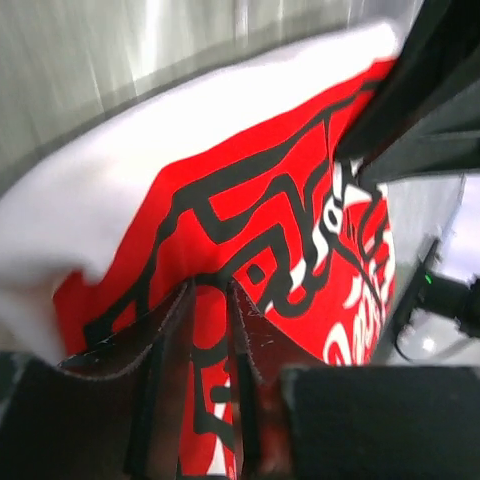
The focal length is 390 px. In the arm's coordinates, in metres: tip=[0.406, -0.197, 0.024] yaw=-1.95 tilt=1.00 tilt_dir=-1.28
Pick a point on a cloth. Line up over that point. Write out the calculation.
Cloth: at (212, 184)
Where the gripper would land: (204, 287)
Gap right in the picture ≈ 0.006 m
Gap up in the picture ≈ 0.038 m
Picture right, in the arm's axes = (cos(yaw), sin(yaw)) = (cos(-1.95), sin(-1.95)) = (-0.370, -0.929)
Picture up, in the arm's axes = (-sin(yaw), cos(yaw)) = (0.929, -0.370)
Move = gap right × picture right + gap up × picture up = 0.006 × (-0.370, -0.929) + 0.038 × (0.929, -0.370) = (0.033, -0.020) m
New position = tip + move = (0.406, -0.197) + (0.033, -0.020) = (0.439, -0.217) m
Length of the move = √(0.033² + (-0.020)²) = 0.039 m
Lined up already (within 0.02 m)? 0.039 ≥ 0.02, so no
